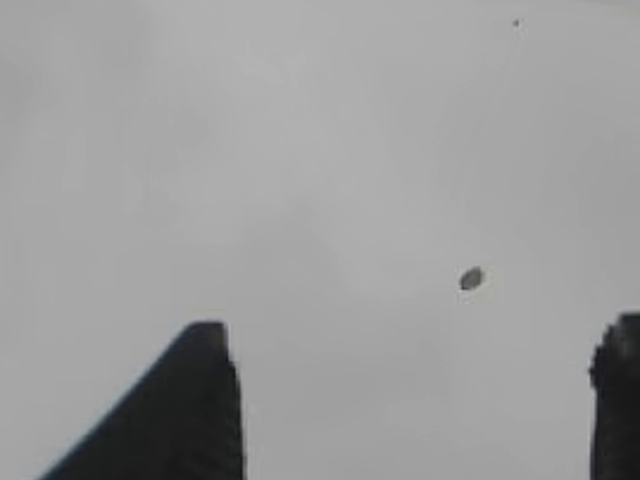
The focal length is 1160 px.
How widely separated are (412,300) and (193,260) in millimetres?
63

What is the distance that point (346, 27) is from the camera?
31.1 cm

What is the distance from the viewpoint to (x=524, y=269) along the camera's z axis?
31.4 cm

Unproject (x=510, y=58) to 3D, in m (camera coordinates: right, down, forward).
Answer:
(0.050, -0.048, 0.303)

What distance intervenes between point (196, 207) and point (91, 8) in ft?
0.206

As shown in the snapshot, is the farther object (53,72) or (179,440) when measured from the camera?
(53,72)

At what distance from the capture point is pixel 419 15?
0.306 m

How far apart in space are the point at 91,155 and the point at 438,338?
0.362ft

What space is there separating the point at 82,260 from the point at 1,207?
0.092ft

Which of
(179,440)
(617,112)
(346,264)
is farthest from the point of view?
(346,264)

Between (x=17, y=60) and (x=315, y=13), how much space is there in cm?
8.7

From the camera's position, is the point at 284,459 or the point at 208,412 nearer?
the point at 208,412

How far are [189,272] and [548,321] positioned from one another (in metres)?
0.101

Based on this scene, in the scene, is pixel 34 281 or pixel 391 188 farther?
pixel 34 281

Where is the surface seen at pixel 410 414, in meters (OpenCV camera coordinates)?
(0.025, 0.048, 0.330)

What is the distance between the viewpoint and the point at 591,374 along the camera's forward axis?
315mm

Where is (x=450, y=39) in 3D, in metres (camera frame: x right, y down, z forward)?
(0.035, -0.053, 0.305)

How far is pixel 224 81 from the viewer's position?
0.322 metres

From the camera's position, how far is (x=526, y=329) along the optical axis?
1.040 feet

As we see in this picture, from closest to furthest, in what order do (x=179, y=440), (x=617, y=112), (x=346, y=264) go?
(x=179, y=440) < (x=617, y=112) < (x=346, y=264)

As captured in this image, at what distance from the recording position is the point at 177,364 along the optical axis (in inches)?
4.30

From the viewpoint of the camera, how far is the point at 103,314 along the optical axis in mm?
345

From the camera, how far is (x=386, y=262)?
322mm
